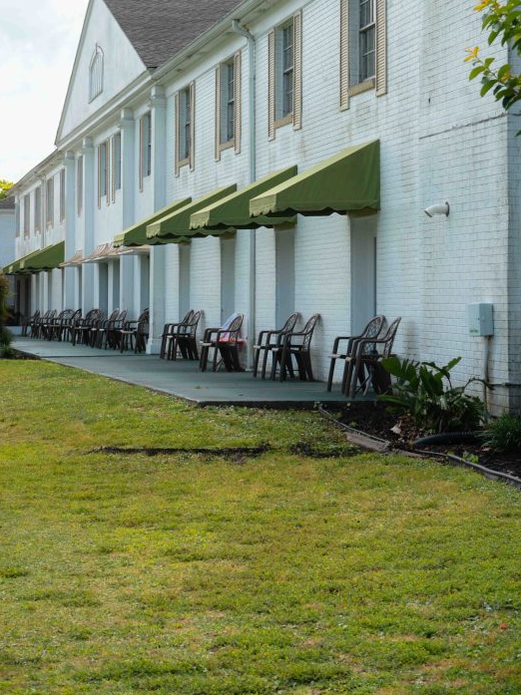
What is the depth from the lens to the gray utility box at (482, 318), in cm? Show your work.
Edges: (482, 302), (482, 338)
Physical size across the view: about 35.4 cm
Apparent size = 338 - 302 = 36 px
Focal length: about 1240 px
Depth = focal length * physical size / apparent size = 1240 * 35.4 / 36 = 1219.3 cm
